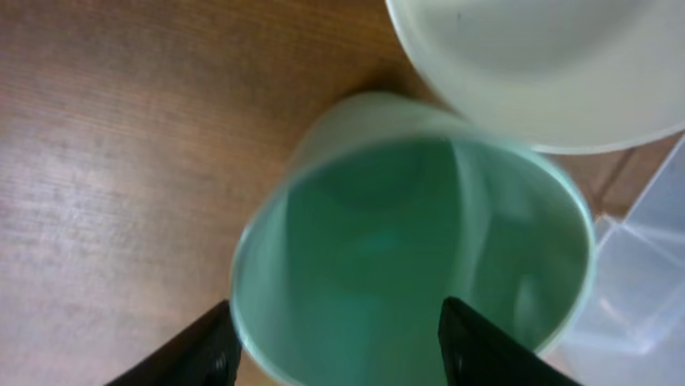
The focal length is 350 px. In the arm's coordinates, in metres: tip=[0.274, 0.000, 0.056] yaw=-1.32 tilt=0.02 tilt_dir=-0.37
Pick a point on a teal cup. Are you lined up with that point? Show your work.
Teal cup: at (420, 212)
Going straight down, the gripper lands at: (340, 221)
Offset right in the picture ≈ 0.033 m
Offset up in the picture ≈ 0.003 m
Picture right, in the arm's axes = (cos(yaw), sin(yaw)) = (cos(-1.32), sin(-1.32)) = (0.248, -0.969)
Picture up, in the arm's axes = (-sin(yaw), cos(yaw)) = (0.969, 0.248)
Move = offset right · picture right + offset up · picture up = 0.033 · (0.248, -0.969) + 0.003 · (0.969, 0.248) = (0.011, -0.031) m
Goal = tip + move = (0.274, 0.000) + (0.011, -0.031) = (0.285, -0.031) m
Length of the move = √(0.011² + (-0.031)²) = 0.033 m
Lined up (within 0.02 m)? 0.033 ≥ 0.02, so no
